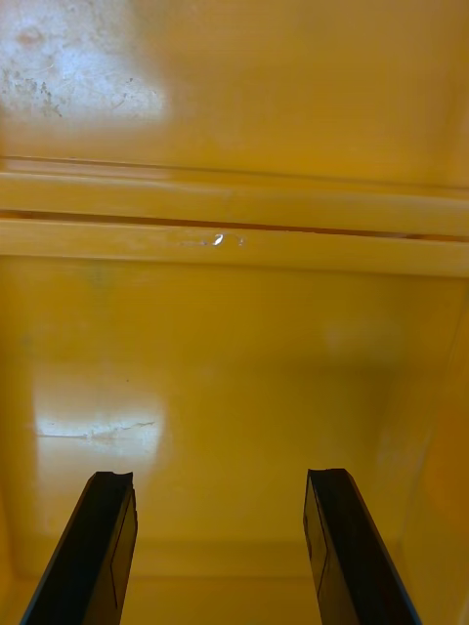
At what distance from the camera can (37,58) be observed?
0.188 metres

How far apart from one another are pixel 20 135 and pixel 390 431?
0.956 ft

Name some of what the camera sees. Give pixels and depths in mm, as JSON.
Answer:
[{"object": "bin", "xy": [234, 372], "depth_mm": 247}]

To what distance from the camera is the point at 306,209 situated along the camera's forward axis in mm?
151

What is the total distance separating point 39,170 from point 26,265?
0.179 ft

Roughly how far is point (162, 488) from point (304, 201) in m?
0.228

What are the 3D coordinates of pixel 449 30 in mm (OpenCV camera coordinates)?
(111, -135, 188)

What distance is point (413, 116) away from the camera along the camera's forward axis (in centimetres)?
20.0

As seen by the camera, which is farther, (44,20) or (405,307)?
(405,307)

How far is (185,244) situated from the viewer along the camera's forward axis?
154 millimetres

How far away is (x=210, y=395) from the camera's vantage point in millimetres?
252

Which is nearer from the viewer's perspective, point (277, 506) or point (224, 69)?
point (224, 69)

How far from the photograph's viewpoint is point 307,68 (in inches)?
7.55

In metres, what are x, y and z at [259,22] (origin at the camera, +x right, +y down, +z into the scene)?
(0.017, -0.137, 0.185)

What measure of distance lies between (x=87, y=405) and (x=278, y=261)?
170 millimetres

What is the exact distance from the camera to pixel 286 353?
0.243 metres

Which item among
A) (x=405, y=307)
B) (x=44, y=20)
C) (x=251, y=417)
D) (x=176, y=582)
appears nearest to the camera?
(x=44, y=20)

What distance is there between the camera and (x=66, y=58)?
18.9cm
